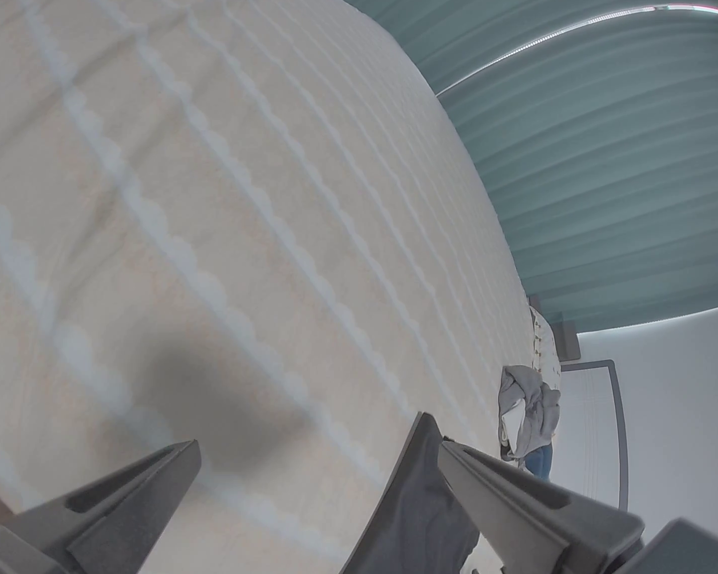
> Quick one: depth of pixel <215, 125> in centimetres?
around 16.8 cm
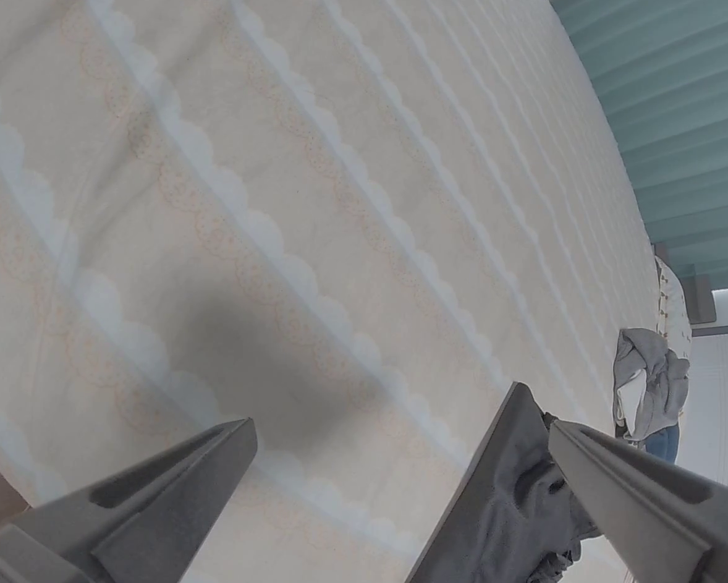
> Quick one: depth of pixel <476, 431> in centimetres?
around 23.6 cm
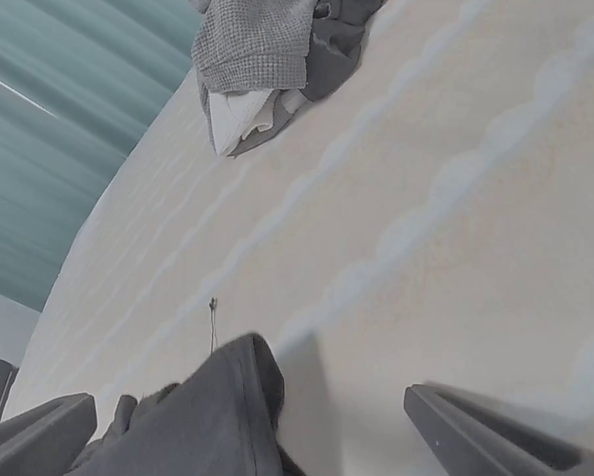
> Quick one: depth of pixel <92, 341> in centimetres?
around 37.0 cm
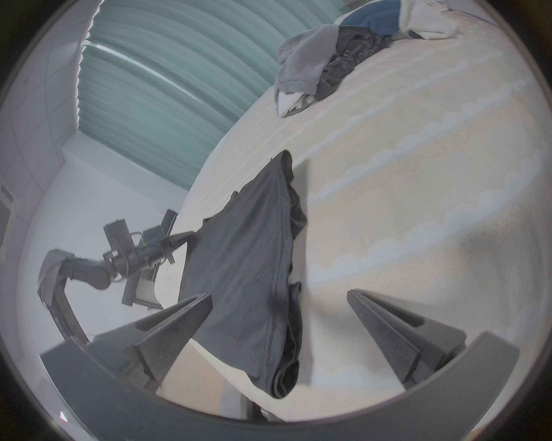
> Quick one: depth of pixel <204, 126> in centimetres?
around 146.6 cm
